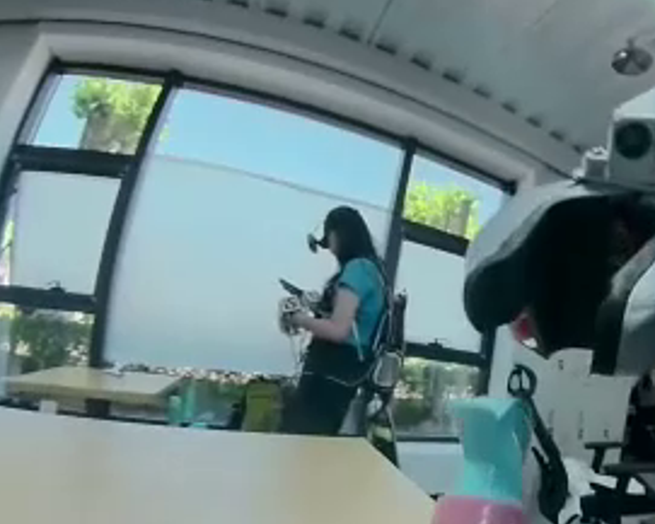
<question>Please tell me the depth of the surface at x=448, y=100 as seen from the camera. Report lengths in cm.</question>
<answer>246.3 cm</answer>
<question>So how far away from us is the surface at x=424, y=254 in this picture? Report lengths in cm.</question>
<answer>265.5 cm</answer>
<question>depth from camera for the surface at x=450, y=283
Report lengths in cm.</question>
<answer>265.4 cm</answer>
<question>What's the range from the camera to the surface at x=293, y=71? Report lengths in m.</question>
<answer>2.393 m</answer>
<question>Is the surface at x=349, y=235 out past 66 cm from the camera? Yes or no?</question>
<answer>yes</answer>
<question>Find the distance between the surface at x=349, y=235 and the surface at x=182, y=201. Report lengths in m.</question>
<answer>1.325 m</answer>
